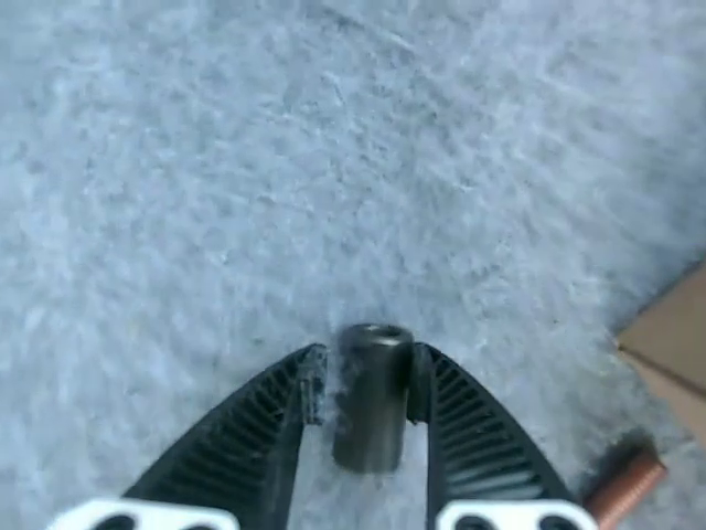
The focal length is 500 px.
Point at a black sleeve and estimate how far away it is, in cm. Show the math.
Location: (373, 398)
Edge pixels: (370, 471), (378, 323)
Size in the image = sqrt((378 - 370)**2 + (471 - 323)**2) = 148 px
Actual size ~ 3.6 cm
Depth = focal length * actual size / size in the image = 500 * 3.6 / 148 = 12.2 cm
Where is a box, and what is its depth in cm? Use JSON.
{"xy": [673, 330], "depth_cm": 11.2}
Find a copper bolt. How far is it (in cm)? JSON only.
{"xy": [622, 490], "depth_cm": 12.5}
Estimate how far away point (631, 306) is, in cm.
12.7
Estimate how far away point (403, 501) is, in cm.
13.4
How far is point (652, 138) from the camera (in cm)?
12.4
